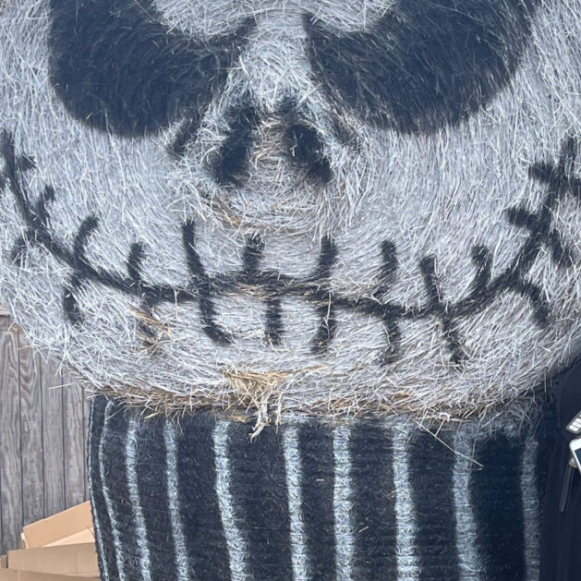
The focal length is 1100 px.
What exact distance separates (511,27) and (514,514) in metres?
1.10

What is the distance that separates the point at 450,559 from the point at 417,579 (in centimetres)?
8

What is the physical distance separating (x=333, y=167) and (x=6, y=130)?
0.94m

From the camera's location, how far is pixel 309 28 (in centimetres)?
248

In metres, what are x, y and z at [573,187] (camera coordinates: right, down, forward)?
(0.63, -0.23, 2.40)

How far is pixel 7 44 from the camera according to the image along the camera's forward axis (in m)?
2.89

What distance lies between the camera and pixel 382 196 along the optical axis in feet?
7.98

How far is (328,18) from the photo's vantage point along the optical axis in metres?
2.48

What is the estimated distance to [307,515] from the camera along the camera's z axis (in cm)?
243

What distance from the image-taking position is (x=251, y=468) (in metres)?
2.47

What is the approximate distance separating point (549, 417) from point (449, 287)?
43 cm

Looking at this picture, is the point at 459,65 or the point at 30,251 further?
the point at 30,251

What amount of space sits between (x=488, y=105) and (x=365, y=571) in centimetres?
106

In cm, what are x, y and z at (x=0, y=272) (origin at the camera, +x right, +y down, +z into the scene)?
(-75, -5, 294)

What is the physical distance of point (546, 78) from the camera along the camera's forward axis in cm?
239

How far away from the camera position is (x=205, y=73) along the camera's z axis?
2.53 m

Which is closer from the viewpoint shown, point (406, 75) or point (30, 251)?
point (406, 75)

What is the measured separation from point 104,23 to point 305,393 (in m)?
1.02

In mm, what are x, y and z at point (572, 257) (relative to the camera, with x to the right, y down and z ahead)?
(631, -75, 2419)

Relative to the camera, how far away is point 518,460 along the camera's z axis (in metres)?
2.48
